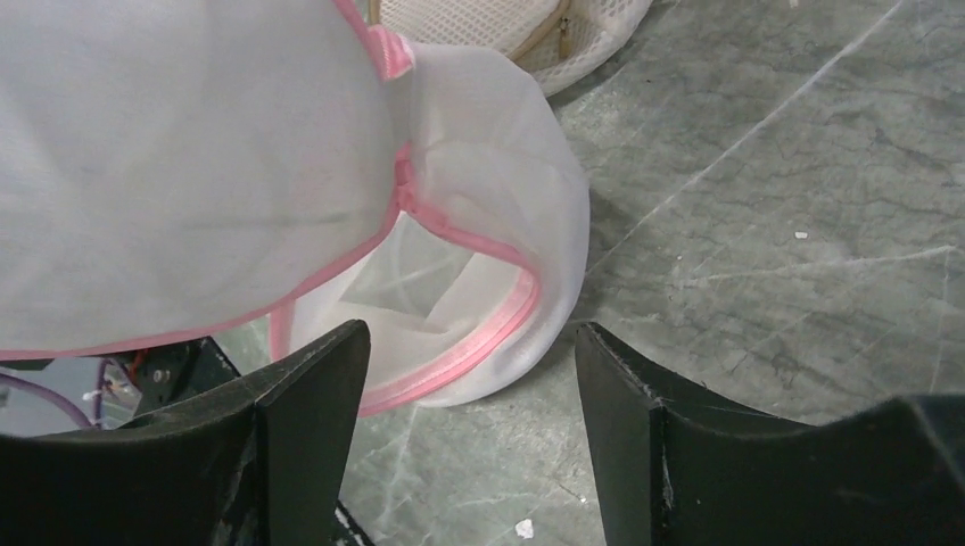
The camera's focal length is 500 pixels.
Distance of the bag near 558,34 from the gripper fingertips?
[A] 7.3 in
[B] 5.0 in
A
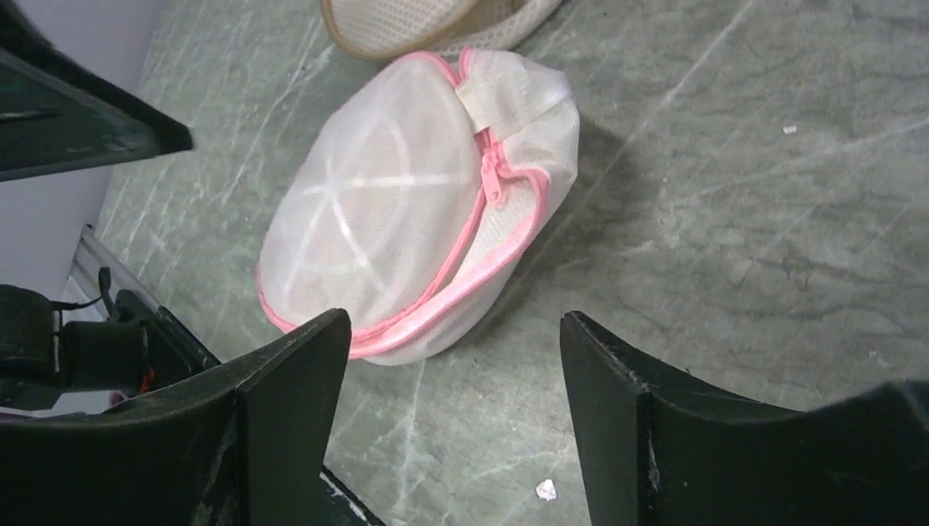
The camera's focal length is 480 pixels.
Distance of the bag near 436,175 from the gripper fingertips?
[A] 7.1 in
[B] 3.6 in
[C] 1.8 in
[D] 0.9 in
B
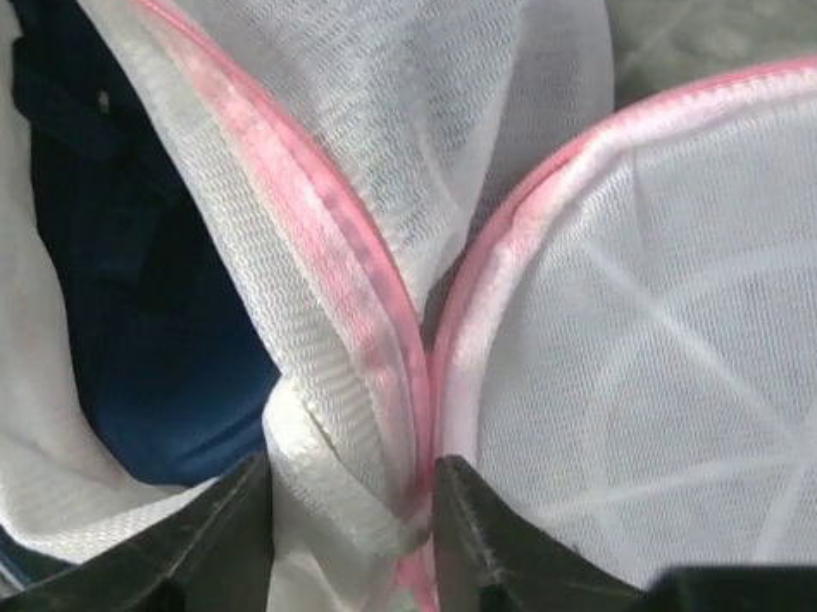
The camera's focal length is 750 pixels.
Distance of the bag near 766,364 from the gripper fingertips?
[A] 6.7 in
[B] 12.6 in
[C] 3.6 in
C
